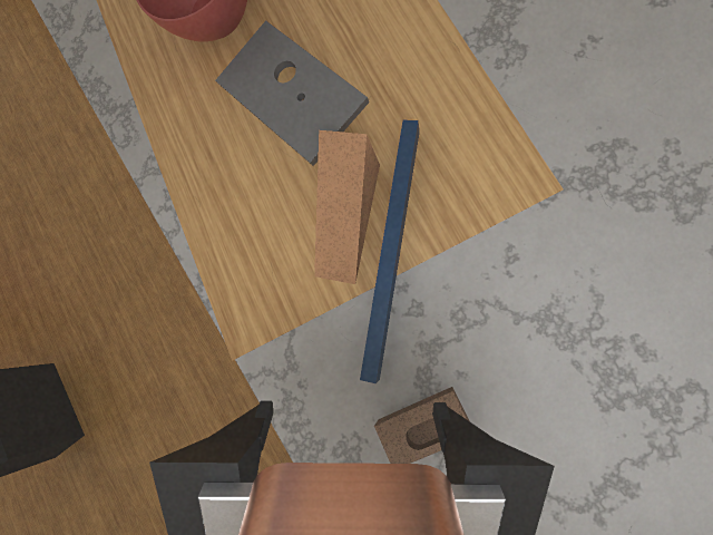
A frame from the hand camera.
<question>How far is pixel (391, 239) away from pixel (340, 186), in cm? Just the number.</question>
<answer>7.6</answer>
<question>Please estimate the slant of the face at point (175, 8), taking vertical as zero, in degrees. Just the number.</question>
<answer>34</answer>
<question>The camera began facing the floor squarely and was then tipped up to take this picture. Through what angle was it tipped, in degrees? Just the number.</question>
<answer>16</answer>
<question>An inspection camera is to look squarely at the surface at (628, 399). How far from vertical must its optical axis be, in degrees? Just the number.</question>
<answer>0</answer>
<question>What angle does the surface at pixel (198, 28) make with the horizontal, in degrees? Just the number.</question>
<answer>80</answer>
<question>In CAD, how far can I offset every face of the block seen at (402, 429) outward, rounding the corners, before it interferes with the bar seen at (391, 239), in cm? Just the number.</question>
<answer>3.5</answer>
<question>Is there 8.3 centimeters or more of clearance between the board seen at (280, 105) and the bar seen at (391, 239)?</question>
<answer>no</answer>
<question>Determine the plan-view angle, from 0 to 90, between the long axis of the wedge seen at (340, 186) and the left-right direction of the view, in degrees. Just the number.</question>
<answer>78</answer>
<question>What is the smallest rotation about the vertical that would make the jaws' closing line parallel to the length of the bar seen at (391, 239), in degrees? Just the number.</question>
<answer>81</answer>
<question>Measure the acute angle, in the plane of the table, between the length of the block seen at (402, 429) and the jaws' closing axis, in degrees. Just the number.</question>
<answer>26</answer>
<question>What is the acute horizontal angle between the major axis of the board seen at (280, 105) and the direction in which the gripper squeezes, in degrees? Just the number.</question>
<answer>43</answer>
